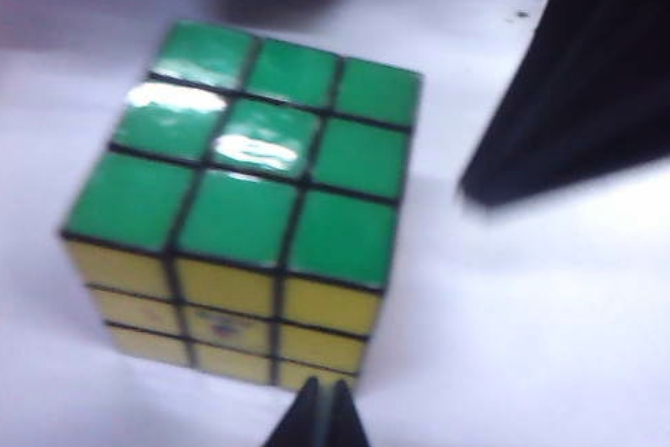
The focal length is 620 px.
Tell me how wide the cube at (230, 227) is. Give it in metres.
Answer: Around 0.054 m, I'd say.
